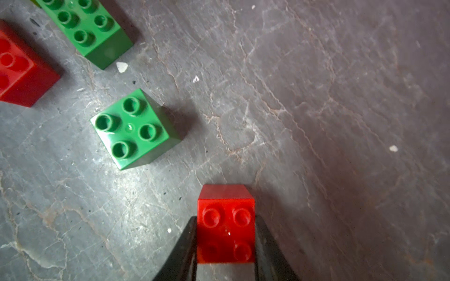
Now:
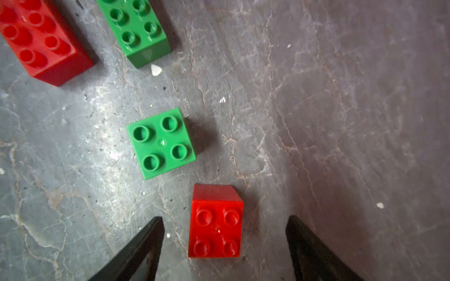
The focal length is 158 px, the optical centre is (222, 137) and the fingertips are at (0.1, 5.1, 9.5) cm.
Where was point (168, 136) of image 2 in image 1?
[135, 120]
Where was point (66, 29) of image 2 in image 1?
[23, 47]
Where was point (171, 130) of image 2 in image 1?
[135, 111]
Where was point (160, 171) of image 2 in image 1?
[134, 158]
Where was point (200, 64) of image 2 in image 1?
[165, 49]
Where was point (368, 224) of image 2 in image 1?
[384, 172]
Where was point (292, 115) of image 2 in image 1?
[273, 76]
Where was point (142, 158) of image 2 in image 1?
[110, 147]
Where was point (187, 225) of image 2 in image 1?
[186, 216]
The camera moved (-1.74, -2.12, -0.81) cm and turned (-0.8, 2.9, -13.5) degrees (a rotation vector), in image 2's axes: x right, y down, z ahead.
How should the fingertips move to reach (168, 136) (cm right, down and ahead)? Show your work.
In image 1: (135, 120)
Lens distortion: small
Without the rotation = (135, 120) rotated by (0.8, -2.9, 13.5) degrees = (131, 96)
Shift in y = 96 − 136 = -40 px
Pixels from centre = 96 − 137 = -41 px
Depth = (focal length × move down − pixels from centre × move ahead) / shift = (158 × (-2.12) − (-41) × (-0.81)) / (-40) = (-334.96 − 33.21) / (-40) = -368.17 / (-40) = 9.2 cm
Right of the camera = (x − centre x) × depth / focal length = (168 − 222) × 9.2 / 158 = -3.1 cm
Down from the camera = (y − centre y) × depth / focal length = (136 − 137) × 9.2 / 158 = -0.1 cm
Offset = (right, down, depth) − fingertips = (-3.1, -0.1, 9.2) − (0.1, 5.1, 9.5) = (-3.2, -5.2, -0.3) cm
Would the fingertips close on that exact spot? no
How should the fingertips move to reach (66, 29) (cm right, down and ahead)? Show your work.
In image 1: (23, 47)
Lens distortion: small
Without the rotation = (23, 47) rotated by (0.8, -2.9, 13.5) degrees = (28, -10)
Shift in y = -10 − 29 = -39 px
Pixels from centre = -10 − 137 = -147 px
Depth = (focal length × move down − pixels from centre × move ahead) / shift = (158 × (-2.12) − (-147) × (-0.81)) / (-39) = (-334.96 − 119.07) / (-39) = -454.03 / (-39) = 11.6 cm
Right of the camera ≈ -11.5 cm
Down from the camera ≈ -7.4 cm
Offset = (right, down, depth) − fingertips = (-11.5, -7.4, 11.6) − (0.1, 5.1, 9.5) = (-11.6, -12.5, 2.1) cm
Would the fingertips close on that exact spot? no
